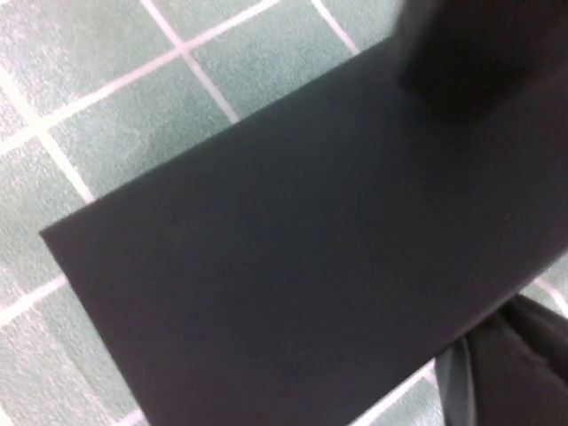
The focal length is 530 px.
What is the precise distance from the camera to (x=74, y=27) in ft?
0.543

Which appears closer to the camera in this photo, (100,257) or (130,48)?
(100,257)

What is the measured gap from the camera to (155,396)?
10.4 centimetres

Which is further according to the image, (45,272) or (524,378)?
(45,272)

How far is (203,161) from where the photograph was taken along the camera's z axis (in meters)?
0.115

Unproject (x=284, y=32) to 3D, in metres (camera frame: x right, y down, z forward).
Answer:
(0.001, -0.062, 0.177)

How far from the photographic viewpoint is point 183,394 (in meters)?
0.104

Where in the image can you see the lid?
[293,266]

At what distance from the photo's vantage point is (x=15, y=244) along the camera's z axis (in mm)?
145

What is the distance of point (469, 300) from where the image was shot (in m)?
0.103

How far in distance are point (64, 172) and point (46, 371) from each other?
54mm

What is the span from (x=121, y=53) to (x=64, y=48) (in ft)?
0.054

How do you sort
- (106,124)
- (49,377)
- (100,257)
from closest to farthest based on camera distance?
1. (100,257)
2. (49,377)
3. (106,124)

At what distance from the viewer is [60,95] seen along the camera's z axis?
0.159 metres

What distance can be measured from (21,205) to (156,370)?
0.072 m

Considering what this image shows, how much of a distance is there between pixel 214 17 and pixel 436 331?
123 millimetres

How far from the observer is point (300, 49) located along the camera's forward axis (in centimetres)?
17.7

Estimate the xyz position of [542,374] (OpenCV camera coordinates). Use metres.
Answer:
(0.037, 0.022, 0.076)
